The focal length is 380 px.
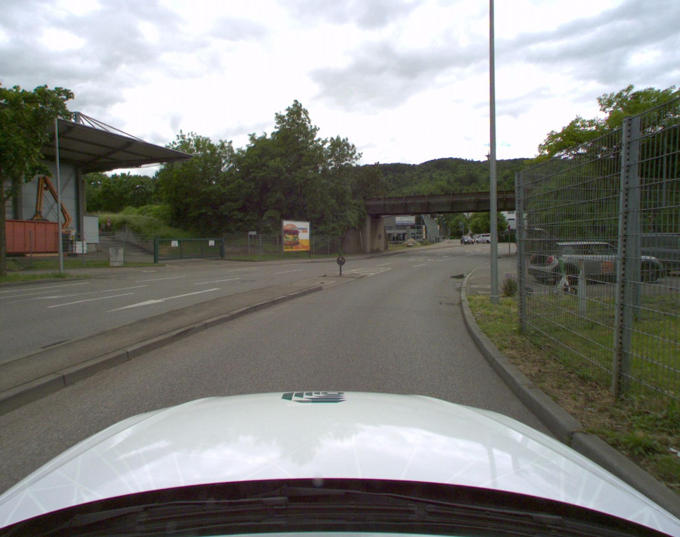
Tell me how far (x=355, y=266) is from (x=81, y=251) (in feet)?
78.7

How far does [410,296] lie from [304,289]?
128 inches

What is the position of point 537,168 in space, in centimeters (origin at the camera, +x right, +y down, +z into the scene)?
(266, -135, 535)

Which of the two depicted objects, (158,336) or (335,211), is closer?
(158,336)

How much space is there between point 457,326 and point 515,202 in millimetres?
2662

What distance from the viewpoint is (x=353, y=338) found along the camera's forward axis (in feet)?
21.4

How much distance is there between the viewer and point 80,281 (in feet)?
52.2

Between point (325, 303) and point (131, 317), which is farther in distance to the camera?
point (325, 303)

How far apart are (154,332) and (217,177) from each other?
37.7 m

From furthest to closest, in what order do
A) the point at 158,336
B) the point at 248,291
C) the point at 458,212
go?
the point at 458,212 > the point at 248,291 > the point at 158,336

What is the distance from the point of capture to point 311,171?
3838cm

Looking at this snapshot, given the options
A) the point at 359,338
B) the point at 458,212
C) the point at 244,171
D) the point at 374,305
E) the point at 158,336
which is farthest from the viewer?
the point at 458,212

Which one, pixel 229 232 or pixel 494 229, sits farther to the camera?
pixel 229 232

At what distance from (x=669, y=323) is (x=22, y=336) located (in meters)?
10.7

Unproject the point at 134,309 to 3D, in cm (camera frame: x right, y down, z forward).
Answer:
(-497, 98, 883)

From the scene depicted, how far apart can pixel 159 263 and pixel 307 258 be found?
12818 mm

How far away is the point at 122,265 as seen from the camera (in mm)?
22448

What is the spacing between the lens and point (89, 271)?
1951 centimetres

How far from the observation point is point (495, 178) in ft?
29.5

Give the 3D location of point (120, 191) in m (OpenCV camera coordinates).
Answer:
(-46.23, -15.92, 75.38)

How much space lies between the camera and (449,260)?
97.6 ft

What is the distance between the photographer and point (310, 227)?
114 ft

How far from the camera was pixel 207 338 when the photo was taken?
20.3ft
